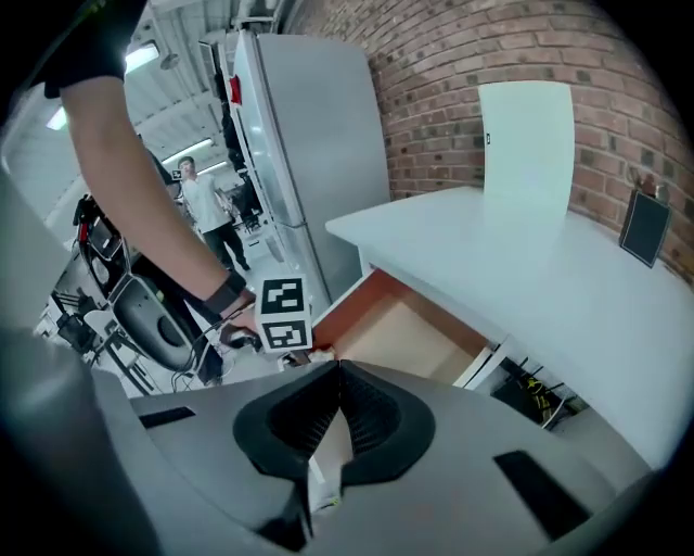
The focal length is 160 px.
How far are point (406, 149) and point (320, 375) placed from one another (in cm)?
90.9

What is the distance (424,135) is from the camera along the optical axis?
0.52m

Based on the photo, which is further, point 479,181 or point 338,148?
point 338,148

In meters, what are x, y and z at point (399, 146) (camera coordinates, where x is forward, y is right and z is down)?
(0.647, 0.258, -0.639)

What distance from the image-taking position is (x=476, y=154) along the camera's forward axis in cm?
40.6

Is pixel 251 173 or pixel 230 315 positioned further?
pixel 251 173

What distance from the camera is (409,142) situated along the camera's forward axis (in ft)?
1.96

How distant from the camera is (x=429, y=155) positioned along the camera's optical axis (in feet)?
1.83

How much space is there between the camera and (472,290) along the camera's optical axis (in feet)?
0.46

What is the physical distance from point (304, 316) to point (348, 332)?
0.824 ft

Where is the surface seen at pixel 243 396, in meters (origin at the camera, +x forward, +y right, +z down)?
(0.056, -0.046, 0.053)

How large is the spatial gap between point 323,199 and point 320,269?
31.1cm

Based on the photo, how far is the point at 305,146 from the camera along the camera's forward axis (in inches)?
19.15

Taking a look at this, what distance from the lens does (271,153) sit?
1.529ft

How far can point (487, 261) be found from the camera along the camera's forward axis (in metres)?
0.16

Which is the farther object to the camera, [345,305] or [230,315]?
[345,305]

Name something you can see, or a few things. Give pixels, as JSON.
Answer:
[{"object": "white panel", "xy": [526, 135]}]

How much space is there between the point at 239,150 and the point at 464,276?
1.24 m
